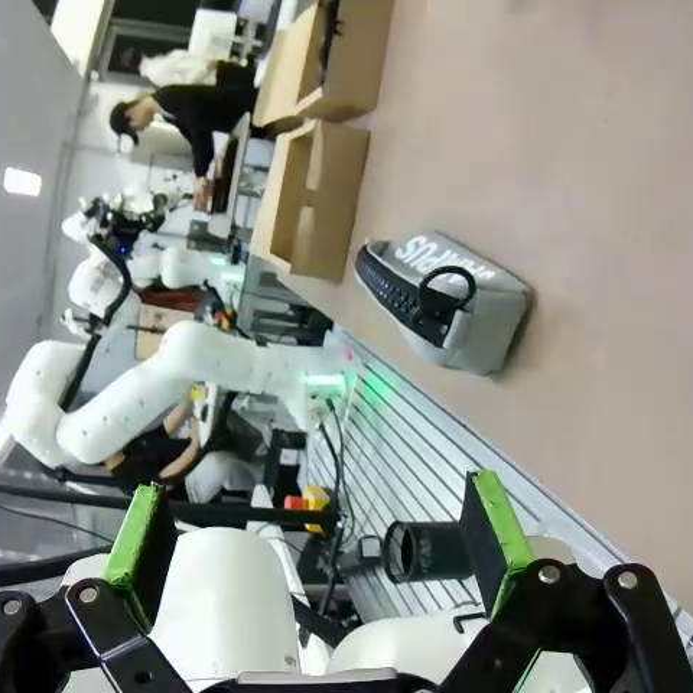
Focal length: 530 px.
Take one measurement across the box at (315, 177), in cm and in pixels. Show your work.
Real span ~ 23.7 cm
Opposite edges: (292, 273), (329, 123)
Span in the image = sqrt((329 - 292)**2 + (273 - 123)**2) = 154 px
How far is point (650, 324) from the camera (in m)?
0.259
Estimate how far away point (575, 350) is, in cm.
32.3
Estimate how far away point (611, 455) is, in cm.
27.7
